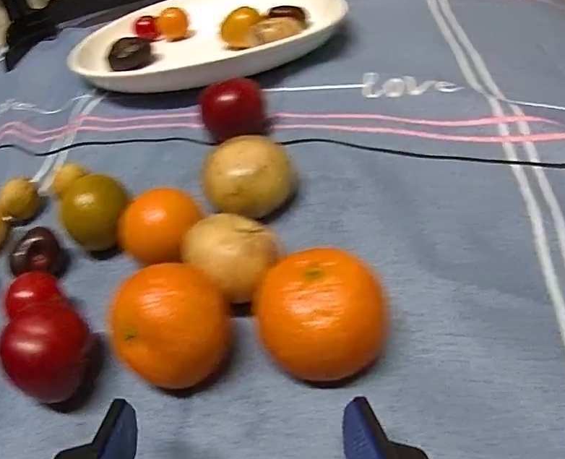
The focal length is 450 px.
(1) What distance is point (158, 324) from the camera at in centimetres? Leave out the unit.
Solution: 13.6
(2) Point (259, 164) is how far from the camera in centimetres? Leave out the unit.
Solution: 20.5
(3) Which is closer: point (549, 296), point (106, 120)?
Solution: point (549, 296)
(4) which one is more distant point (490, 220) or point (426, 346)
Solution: point (490, 220)
